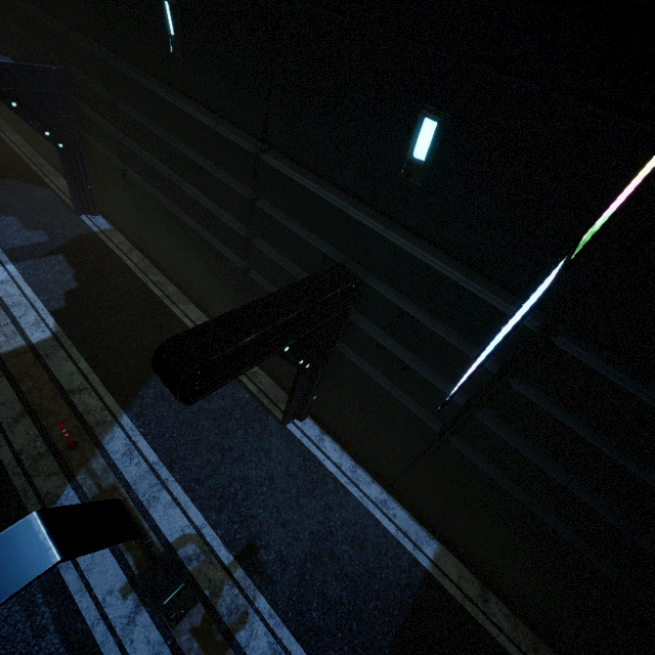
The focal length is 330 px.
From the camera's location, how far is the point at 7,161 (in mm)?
14578

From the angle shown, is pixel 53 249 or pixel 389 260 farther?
pixel 53 249

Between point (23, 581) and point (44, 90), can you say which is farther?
point (44, 90)

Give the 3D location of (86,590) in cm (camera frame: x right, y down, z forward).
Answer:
(-426, 464, 579)

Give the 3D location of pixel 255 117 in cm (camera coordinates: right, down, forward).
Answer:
(-140, -408, 636)

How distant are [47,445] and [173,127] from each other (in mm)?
7824

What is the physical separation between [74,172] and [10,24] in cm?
573

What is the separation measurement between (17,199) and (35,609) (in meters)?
14.3

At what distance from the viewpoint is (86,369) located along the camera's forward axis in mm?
8648

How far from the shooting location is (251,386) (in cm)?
955

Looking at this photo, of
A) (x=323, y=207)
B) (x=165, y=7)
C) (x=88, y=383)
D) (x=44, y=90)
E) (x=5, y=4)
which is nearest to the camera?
(x=323, y=207)

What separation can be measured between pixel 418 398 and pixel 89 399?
7.88 m

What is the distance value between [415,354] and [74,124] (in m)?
13.6

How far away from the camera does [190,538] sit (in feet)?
21.9

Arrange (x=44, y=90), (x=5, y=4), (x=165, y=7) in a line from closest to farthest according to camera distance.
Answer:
1. (x=165, y=7)
2. (x=44, y=90)
3. (x=5, y=4)

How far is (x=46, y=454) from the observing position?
7.10 m

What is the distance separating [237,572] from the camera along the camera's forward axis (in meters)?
6.48

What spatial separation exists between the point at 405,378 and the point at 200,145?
686 centimetres

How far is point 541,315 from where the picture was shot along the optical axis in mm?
4625

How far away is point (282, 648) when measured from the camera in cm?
589

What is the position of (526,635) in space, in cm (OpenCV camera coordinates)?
(423, 653, 695)

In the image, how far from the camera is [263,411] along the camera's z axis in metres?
9.08

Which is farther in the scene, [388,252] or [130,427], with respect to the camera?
[130,427]
